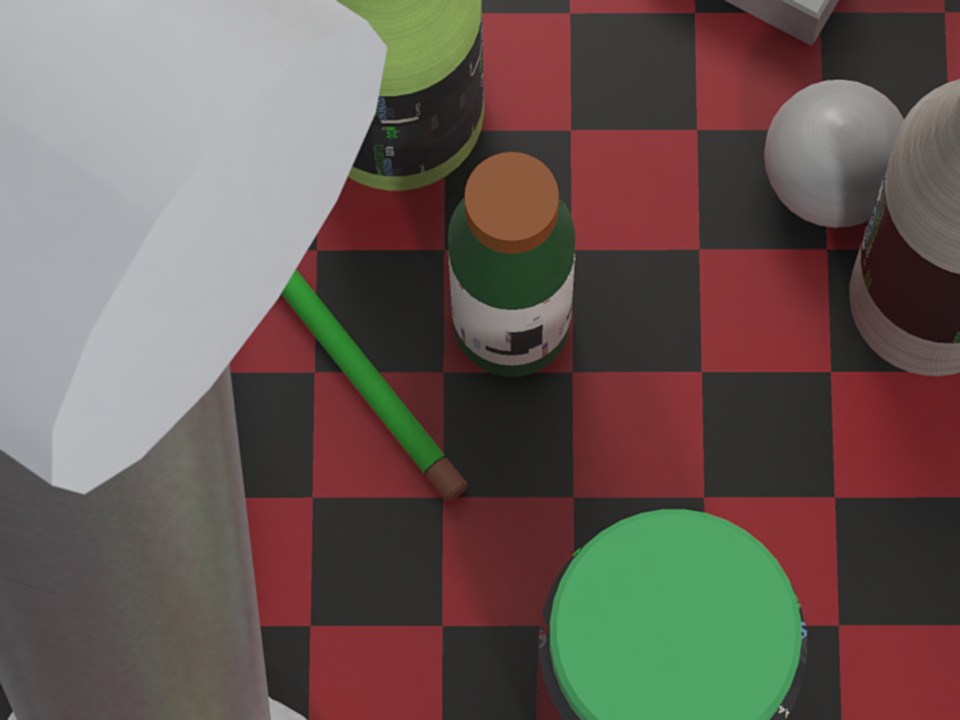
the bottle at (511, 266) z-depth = 41 inches.
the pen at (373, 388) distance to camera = 45 inches.
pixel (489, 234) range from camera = 40 inches.
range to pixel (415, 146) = 44 inches.
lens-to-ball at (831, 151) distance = 44 inches.
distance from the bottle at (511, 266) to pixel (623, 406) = 5 inches.
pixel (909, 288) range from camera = 42 inches.
